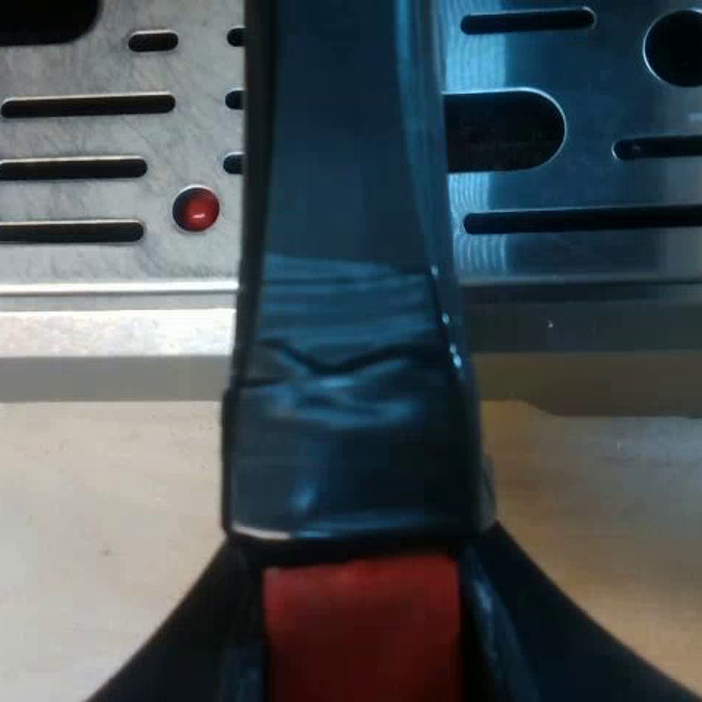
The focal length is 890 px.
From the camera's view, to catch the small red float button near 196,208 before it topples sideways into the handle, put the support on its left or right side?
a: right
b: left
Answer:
a
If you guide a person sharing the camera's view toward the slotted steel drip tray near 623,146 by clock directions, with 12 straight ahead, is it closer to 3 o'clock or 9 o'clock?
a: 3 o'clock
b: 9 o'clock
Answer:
a
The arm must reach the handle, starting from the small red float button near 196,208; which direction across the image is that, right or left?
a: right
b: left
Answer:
a
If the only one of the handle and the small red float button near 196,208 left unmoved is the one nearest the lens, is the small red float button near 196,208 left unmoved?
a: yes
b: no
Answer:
b
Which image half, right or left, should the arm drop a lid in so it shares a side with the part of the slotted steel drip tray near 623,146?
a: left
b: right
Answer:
b
